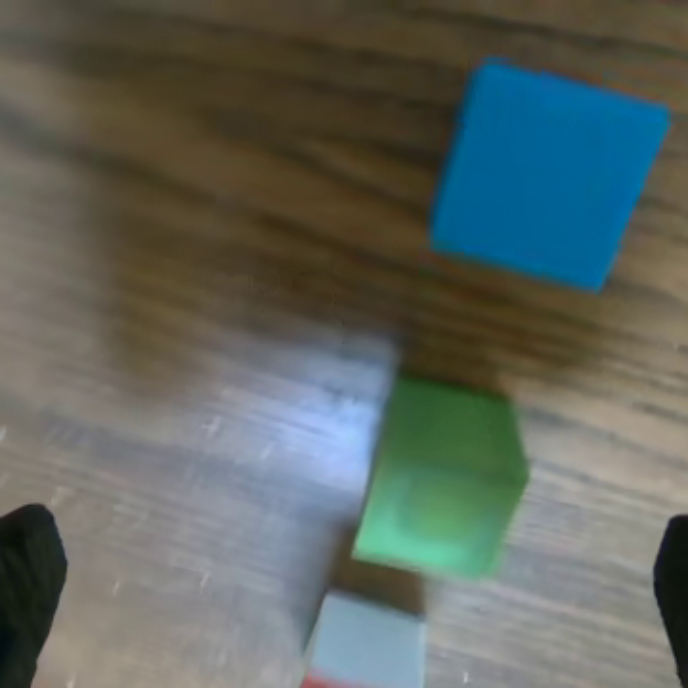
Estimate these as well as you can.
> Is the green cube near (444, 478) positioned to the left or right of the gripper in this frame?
Right.
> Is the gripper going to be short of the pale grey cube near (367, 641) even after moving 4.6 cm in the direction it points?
Nope.
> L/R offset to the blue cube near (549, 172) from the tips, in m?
0.026 m right.
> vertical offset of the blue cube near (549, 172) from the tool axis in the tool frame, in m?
0.055 m up.
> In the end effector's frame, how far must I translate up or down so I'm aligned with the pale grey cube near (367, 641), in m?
0.053 m down.
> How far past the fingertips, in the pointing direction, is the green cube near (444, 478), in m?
0.010 m.
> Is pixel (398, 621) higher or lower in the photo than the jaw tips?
Lower.
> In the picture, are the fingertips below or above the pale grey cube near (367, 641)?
Above.
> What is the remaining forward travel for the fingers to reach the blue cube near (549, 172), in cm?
1.5 cm.
